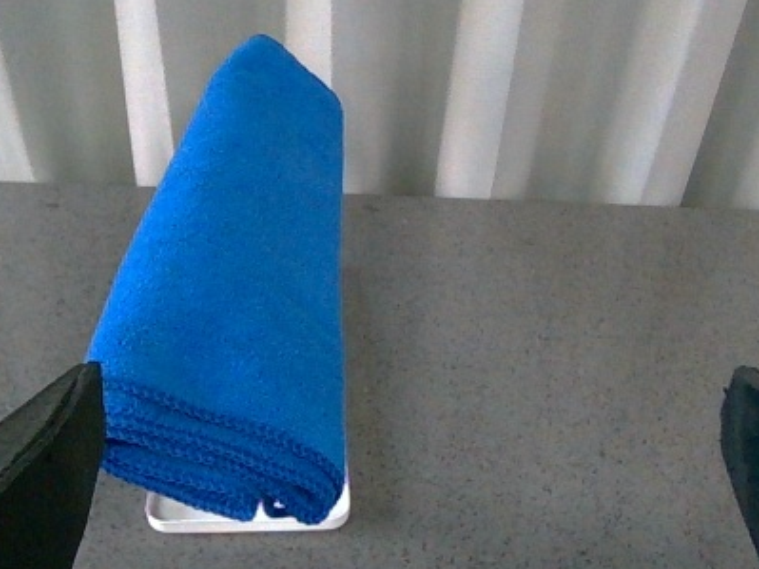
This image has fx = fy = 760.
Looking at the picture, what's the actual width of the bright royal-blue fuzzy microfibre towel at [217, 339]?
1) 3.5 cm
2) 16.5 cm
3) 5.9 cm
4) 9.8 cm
4
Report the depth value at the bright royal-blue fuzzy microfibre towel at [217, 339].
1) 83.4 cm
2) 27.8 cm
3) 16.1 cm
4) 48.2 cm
2
